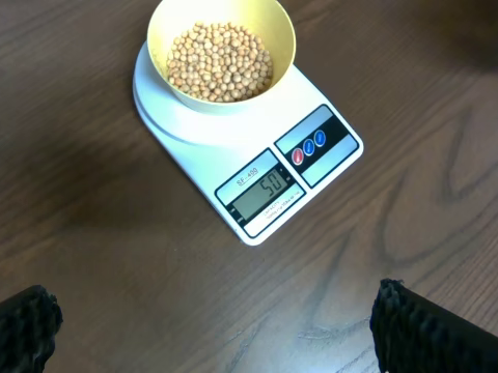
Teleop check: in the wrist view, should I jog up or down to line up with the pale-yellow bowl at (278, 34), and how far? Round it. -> According to the wrist camera, the pale-yellow bowl at (278, 34) sits relative to the claw's center line at 6 centimetres up.
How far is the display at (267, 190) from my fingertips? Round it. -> The display at (267, 190) is located 22 centimetres from the end effector's fingertips.
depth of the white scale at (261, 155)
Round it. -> The z-distance from the camera to the white scale at (261, 155) is 31 centimetres.
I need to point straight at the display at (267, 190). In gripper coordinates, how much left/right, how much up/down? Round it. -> The sideways and vertical offset from the gripper's axis to the display at (267, 190) is 4 centimetres right and 6 centimetres down.
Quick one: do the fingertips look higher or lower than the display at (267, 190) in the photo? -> In the photo, the fingertips appear lower than the display at (267, 190).
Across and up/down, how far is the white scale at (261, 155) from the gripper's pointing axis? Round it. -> In the tool frame, pointing the fingers straight at the white scale at (261, 155) calls for a shift of 4 centimetres right and 4 centimetres down.
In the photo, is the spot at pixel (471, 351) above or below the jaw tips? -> In the photo, the spot at pixel (471, 351) is below the jaw tips.
